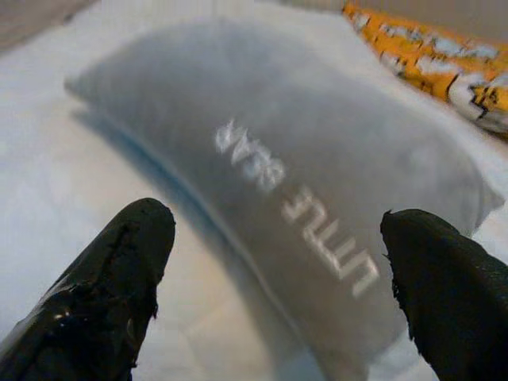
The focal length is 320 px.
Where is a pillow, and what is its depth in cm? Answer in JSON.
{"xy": [295, 155], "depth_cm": 23.7}
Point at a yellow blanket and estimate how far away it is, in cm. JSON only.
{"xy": [480, 63], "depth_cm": 95.3}
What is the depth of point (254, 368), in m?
0.27
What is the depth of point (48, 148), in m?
0.34
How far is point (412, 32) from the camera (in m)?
1.06
